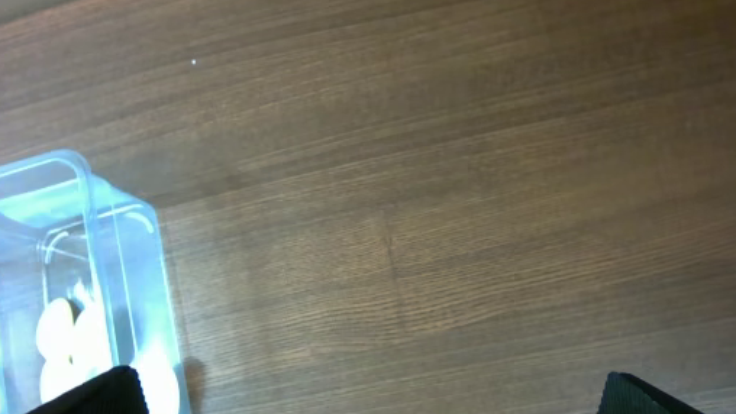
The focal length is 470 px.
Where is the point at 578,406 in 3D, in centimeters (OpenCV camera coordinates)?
(14.8, 14.0, 32.3)

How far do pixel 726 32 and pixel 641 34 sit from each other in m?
0.06

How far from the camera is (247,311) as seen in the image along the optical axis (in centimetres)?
36.7

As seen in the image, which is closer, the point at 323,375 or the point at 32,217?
the point at 323,375

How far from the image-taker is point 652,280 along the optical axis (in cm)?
33.6

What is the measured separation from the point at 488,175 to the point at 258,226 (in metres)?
0.19

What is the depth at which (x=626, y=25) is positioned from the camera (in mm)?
383

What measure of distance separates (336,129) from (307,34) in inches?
3.73

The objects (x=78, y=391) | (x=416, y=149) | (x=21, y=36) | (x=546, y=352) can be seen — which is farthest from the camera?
(x=21, y=36)

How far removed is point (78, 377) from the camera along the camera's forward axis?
366 millimetres

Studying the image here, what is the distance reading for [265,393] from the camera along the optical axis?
351 mm

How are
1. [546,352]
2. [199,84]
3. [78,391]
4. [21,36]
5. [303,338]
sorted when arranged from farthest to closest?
[21,36]
[199,84]
[303,338]
[546,352]
[78,391]

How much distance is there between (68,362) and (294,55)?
12.30 inches

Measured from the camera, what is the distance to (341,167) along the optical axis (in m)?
0.39

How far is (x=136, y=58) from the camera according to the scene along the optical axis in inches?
17.02

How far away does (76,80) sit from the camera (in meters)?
0.43

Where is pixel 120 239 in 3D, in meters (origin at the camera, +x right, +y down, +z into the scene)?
(-0.207, 0.027, 0.393)

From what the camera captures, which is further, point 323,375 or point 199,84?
point 199,84

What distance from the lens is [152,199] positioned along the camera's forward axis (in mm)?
399

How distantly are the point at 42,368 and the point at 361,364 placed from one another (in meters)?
0.26

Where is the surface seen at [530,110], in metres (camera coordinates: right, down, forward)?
(0.130, -0.077, 0.376)

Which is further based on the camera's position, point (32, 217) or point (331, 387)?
point (32, 217)

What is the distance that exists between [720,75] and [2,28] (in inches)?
25.24
